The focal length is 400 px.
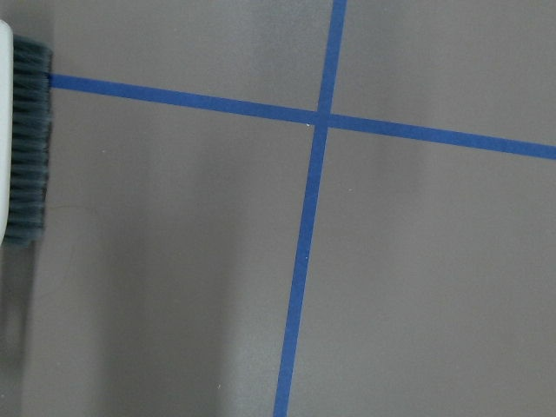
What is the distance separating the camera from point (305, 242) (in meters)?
0.30

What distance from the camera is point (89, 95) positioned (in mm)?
294

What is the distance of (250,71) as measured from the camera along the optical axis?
29.5 cm

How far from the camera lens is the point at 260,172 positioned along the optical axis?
295 mm

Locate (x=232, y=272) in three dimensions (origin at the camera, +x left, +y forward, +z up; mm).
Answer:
(34, 296, -48)

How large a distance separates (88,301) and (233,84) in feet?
0.63

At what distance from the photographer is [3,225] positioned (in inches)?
9.72

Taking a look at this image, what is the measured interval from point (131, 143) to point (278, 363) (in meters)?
0.19

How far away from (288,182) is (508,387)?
224 millimetres

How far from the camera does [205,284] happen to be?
295mm

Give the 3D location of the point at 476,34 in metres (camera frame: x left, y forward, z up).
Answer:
(-0.146, 0.297, 0.128)

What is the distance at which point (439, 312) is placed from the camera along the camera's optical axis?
298 mm

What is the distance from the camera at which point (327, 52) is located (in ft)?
0.97

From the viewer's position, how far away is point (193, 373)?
29.5 centimetres

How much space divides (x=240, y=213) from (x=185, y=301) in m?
0.08

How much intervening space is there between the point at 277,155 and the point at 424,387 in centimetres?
20.4

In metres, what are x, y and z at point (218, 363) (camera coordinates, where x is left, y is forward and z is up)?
(0.045, 0.296, -0.115)

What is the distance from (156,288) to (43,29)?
0.683 feet
